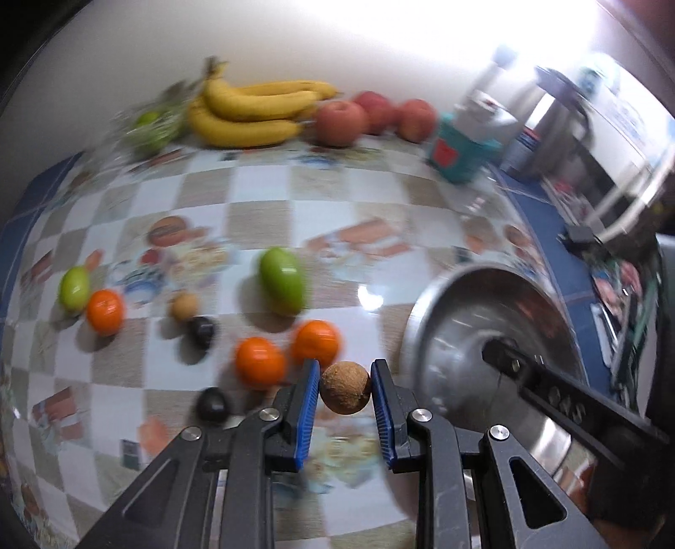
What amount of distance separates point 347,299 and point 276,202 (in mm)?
128

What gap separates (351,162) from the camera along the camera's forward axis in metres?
0.306

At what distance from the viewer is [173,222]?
22.2 cm

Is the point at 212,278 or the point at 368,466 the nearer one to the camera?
the point at 368,466

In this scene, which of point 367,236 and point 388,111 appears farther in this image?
point 388,111

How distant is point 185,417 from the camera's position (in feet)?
0.504

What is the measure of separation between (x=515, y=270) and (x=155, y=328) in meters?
0.354

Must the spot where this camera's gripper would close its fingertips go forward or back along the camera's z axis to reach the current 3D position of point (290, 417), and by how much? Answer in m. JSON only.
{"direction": "back", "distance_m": 0.055}

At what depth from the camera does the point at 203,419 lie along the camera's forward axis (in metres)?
0.142

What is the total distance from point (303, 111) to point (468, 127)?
22.0 centimetres

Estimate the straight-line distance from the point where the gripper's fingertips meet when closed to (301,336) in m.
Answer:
0.049

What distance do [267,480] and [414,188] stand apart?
0.334 m

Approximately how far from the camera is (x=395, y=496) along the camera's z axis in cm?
15.4

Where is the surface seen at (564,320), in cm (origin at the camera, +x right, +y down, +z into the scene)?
(25.8, 2.7, 21.8)

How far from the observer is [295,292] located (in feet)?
0.608

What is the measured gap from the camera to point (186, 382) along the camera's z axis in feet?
0.544

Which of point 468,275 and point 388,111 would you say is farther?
point 388,111

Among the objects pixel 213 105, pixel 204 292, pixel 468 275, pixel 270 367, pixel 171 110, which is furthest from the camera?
pixel 171 110

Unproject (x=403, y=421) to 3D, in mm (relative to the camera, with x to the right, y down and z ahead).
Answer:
(20, 39, 73)

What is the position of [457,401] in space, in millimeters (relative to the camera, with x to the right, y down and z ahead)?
(100, 91, 196)

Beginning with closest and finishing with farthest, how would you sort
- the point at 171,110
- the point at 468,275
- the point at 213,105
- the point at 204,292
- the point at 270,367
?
1. the point at 270,367
2. the point at 204,292
3. the point at 468,275
4. the point at 213,105
5. the point at 171,110

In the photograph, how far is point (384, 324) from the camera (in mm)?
217

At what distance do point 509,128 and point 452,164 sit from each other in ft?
0.391

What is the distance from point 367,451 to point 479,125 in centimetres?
36.4

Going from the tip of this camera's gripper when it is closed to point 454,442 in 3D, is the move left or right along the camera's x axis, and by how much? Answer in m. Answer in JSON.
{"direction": "right", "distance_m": 0.033}

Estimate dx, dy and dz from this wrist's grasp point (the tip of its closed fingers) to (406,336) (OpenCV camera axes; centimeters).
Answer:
(4.7, -0.6, 5.2)

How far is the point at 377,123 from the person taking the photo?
330 mm
